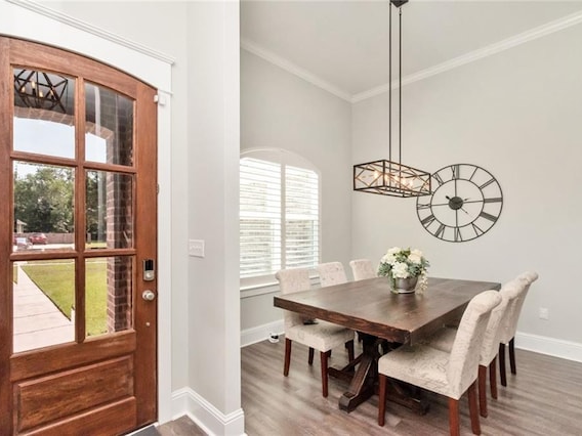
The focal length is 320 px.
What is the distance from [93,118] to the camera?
1.98 m

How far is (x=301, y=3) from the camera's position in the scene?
3.15m

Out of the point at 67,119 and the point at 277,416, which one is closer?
the point at 67,119

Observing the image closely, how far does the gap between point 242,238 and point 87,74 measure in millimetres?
2323

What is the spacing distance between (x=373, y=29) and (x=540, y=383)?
3.89m

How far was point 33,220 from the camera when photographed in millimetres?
1764

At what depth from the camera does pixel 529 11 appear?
3.31 metres

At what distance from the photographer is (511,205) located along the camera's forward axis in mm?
3800

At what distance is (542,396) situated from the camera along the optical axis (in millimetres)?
2618

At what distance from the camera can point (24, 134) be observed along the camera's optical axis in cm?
174

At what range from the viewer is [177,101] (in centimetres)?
237

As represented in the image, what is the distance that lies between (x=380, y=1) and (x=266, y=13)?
1143mm

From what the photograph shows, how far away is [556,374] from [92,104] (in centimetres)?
449

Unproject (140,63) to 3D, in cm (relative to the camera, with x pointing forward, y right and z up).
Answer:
(217, -103, 106)

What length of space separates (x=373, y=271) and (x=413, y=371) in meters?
2.13

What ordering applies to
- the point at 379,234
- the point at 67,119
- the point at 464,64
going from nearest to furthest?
the point at 67,119
the point at 464,64
the point at 379,234

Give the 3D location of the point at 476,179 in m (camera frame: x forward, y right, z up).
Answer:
(4.06, 2.37, 0.49)

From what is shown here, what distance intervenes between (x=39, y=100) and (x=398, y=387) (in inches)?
123

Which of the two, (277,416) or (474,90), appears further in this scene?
(474,90)

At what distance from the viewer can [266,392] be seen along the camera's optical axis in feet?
8.81

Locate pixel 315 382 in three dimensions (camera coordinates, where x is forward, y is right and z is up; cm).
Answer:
(286, 22, -148)

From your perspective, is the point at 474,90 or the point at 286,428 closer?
the point at 286,428

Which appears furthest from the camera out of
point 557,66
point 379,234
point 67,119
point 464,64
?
point 379,234
